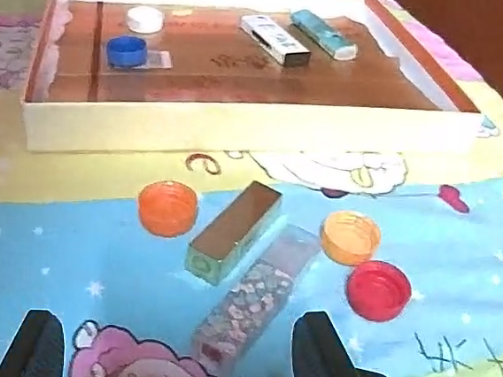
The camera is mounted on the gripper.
Q1. The red cap at (375, 288) doesn't move, so does the blue cap at (125, 52) have to travel farther from the camera or closer to the camera to get to it?
A1. Closer

Q2. in this photo, which way does the red cap at (375, 288) have to slide to end up at the blue cap at (125, 52): right or left?
A2. Left

Q3. Which vertical direction in the frame gets the red cap at (375, 288) over to the orange cap at (164, 203)?
A3. Up

